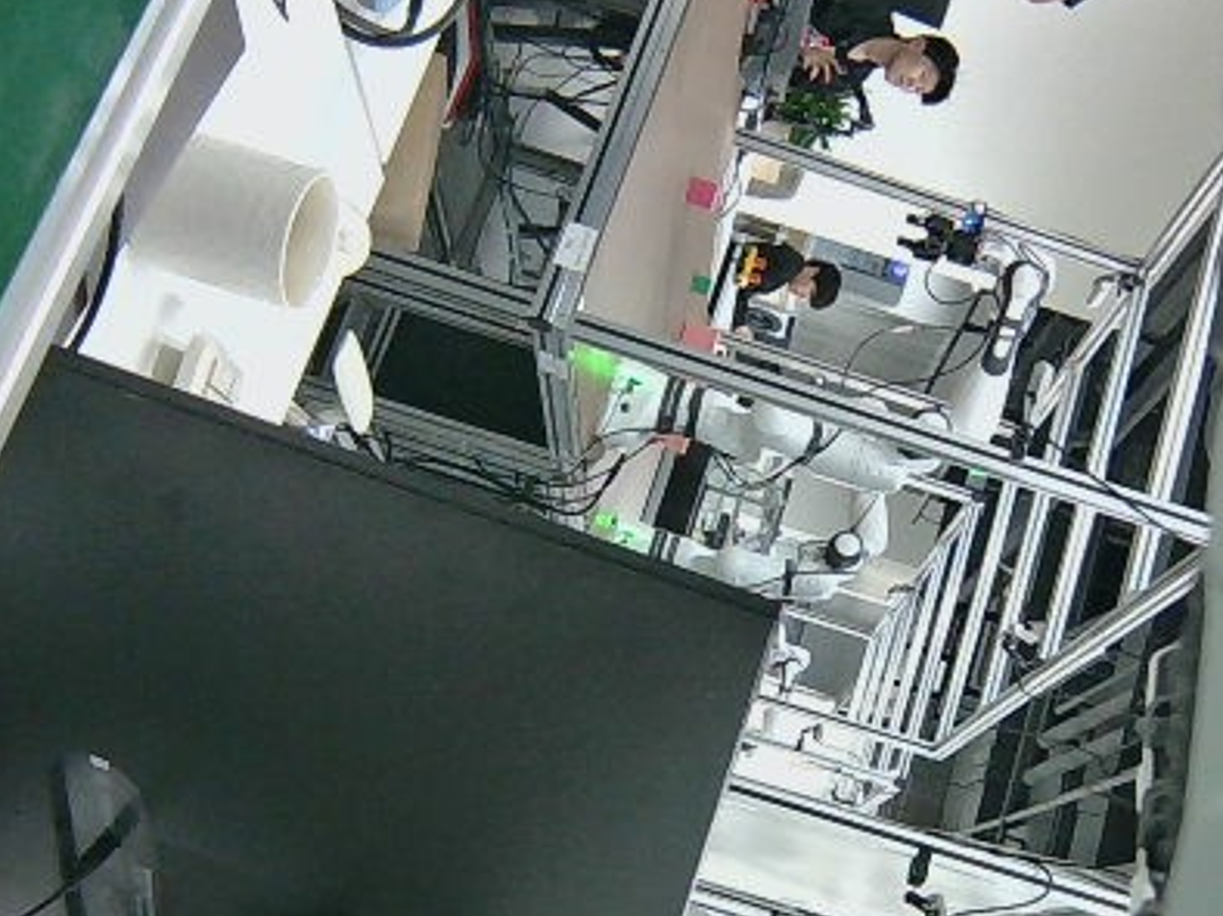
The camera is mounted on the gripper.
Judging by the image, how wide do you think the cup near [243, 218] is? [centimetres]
8.2cm
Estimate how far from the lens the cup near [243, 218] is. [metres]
0.809m
